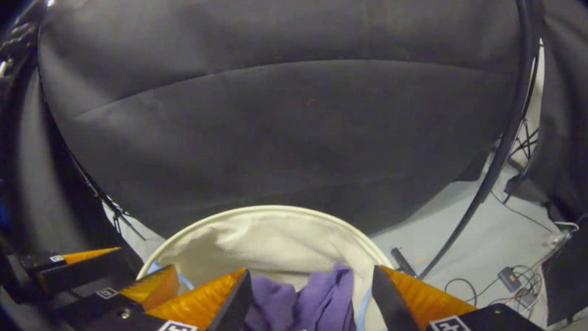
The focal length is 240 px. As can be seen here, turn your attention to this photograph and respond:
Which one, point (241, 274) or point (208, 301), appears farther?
point (241, 274)

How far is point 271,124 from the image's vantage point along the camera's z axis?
18.42 inches

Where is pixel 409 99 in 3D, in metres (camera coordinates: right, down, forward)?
(0.250, -0.169, 0.450)

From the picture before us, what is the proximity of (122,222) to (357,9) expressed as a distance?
1.210 m

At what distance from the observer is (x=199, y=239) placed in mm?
346

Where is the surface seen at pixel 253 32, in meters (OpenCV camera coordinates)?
(-0.078, -0.279, 0.364)

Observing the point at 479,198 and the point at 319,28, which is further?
the point at 319,28

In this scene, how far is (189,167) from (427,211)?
864 mm

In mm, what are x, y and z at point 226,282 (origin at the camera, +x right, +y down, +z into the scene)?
(-43, 80, 122)

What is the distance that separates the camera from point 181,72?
0.387 metres

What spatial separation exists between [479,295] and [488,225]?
0.345m

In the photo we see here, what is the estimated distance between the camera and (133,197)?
51.3 cm

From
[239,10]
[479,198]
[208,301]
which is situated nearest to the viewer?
[208,301]

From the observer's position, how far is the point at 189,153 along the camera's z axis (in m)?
0.478

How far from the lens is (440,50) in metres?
0.379

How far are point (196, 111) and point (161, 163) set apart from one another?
16.4 cm

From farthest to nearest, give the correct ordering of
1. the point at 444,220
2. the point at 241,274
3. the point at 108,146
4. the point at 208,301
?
the point at 444,220 > the point at 108,146 > the point at 241,274 > the point at 208,301

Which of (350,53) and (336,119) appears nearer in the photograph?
(350,53)

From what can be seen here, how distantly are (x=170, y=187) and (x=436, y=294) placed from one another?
1.877ft

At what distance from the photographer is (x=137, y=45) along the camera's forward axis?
0.337 m

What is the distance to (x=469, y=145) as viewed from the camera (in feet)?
1.770

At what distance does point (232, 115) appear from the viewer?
44.9 cm

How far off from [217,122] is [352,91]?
281 millimetres
